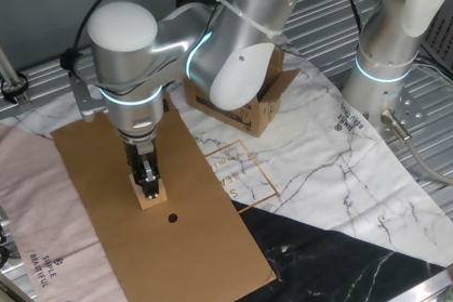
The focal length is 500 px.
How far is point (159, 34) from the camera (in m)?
0.70
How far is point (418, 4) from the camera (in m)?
0.89
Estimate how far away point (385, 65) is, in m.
1.05
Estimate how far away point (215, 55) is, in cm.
71.7
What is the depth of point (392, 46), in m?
1.00
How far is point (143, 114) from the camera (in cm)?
81.2
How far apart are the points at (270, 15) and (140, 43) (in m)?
0.18
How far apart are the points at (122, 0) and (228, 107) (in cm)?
20.9
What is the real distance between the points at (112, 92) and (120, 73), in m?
0.05
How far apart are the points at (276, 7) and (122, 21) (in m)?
0.20
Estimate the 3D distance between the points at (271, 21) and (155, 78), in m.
0.21
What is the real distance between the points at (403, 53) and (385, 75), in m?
0.07
